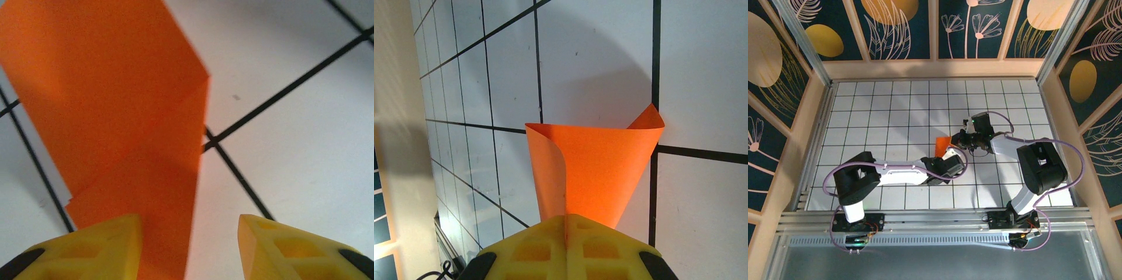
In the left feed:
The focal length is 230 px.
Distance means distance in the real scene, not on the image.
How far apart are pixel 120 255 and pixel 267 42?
13.0cm

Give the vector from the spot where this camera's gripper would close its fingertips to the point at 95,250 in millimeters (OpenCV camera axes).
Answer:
(-30, 1, -21)

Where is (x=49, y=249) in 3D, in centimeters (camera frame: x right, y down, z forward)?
(-3.9, 3.1, 6.5)

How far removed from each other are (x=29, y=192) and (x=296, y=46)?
18.4 centimetres

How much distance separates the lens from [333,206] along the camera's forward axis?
0.115 metres

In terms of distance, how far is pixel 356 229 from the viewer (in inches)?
4.41

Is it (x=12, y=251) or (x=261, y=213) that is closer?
(x=261, y=213)

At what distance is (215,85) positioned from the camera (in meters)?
0.134

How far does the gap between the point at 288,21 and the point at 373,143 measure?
81 mm

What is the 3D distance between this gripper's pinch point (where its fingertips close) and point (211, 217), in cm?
3.4

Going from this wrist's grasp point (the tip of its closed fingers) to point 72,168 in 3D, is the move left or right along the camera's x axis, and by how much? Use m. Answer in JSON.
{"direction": "left", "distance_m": 0.070}

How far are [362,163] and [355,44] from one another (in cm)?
6.4

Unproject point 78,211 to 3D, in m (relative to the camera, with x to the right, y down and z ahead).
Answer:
(-0.063, 0.041, 0.136)

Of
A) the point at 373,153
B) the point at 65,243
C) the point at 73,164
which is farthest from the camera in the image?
the point at 73,164

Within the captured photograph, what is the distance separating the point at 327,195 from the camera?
0.382ft

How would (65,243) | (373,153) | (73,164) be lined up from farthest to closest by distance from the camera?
(73,164)
(373,153)
(65,243)

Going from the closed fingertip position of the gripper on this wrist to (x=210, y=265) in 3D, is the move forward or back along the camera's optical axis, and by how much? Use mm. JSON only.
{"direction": "forward", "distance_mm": 28}

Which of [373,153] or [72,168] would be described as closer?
[373,153]

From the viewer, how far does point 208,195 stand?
4.98 inches

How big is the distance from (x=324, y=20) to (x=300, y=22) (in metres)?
0.013

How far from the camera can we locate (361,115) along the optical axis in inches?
4.67

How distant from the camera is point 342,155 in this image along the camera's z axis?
0.118 m

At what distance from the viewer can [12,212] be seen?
14.6cm

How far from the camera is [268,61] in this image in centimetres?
13.1

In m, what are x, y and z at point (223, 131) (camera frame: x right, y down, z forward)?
(0.021, -0.006, 0.130)

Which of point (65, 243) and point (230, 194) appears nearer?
point (65, 243)

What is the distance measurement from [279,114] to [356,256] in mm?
79
